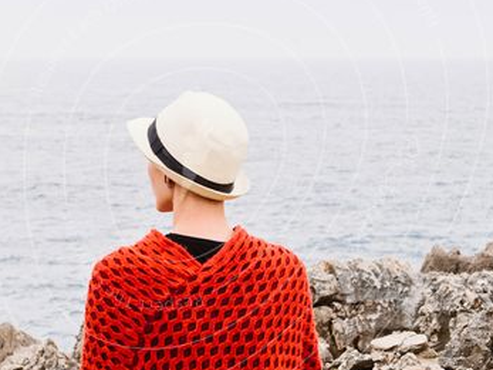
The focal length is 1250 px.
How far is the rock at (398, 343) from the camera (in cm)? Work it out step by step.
Edges: (371, 342), (428, 342)
Physical span ≈ 35.9 cm
Span in the image = 428 − 371 = 57 px
Distance = focal length × physical span / span in the image = 1250 × 35.9 / 57 = 787.3 cm
